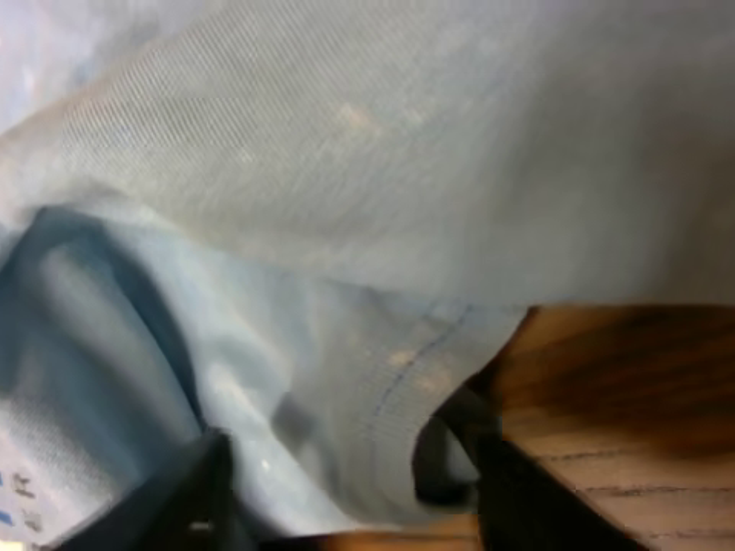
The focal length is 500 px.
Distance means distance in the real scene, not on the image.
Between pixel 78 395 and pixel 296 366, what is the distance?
2.16 inches

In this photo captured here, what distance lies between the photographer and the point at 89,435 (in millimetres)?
116

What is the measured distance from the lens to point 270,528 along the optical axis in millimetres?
131

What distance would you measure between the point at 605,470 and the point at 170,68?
11.3 cm

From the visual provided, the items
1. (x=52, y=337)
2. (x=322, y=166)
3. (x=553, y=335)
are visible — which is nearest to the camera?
(x=322, y=166)

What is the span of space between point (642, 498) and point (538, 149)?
75 millimetres

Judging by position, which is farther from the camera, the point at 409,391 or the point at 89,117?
the point at 409,391

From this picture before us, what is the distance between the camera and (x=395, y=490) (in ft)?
0.352

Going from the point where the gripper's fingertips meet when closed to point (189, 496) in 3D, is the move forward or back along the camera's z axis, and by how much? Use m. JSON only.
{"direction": "back", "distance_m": 0.024}

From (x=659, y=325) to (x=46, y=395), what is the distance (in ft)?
0.439

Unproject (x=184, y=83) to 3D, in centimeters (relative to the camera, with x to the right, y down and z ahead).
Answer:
(-3.0, -3.1, 7.9)

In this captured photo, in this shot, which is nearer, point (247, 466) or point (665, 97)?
point (665, 97)

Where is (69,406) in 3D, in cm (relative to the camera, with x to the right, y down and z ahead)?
(-7.2, 3.2, 11.7)

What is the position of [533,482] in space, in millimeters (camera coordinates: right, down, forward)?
(23, 29, 70)

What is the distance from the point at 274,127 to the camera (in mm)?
78

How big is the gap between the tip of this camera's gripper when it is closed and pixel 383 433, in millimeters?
13

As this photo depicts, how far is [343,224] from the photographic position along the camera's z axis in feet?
0.275

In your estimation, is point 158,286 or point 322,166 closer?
point 322,166

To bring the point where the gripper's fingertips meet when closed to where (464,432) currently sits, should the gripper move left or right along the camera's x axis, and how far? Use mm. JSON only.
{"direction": "right", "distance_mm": 24}

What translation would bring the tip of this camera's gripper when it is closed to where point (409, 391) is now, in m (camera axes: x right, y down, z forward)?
(0.012, -0.011, 0.009)

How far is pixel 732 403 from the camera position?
0.092 meters

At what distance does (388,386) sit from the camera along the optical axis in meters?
0.106

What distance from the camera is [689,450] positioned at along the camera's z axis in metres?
0.097

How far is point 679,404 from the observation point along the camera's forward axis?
96mm

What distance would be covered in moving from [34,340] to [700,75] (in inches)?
5.90

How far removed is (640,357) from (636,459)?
0.072 ft

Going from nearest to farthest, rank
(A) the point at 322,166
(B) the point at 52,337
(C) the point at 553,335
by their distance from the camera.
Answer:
(A) the point at 322,166 → (C) the point at 553,335 → (B) the point at 52,337
